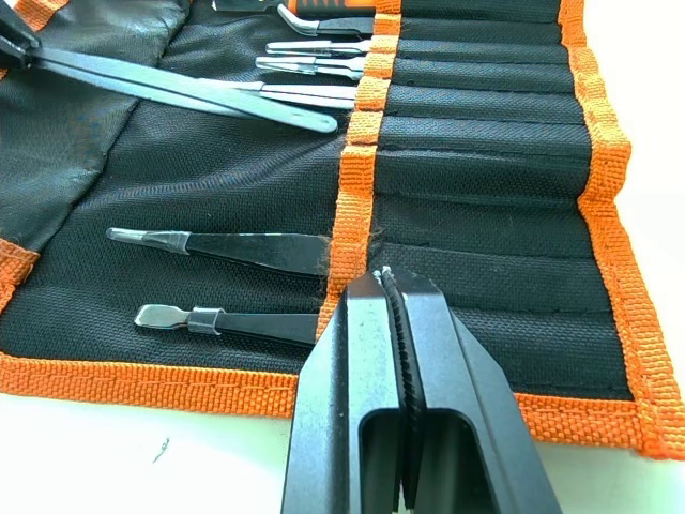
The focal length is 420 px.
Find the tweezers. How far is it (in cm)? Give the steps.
Location: (291, 254)
Edge pixels: (114, 240), (326, 256)
Size in the image = √((326 − 114)² + (256 − 240)²) = 213 px
Physical size ≈ 6.1 cm
Distance from the camera = focal length × physical size / size in the image = 420 × 6.1 / 213 = 12.0 cm
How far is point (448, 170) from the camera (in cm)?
10.4
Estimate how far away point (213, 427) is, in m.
0.094
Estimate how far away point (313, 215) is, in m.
0.120
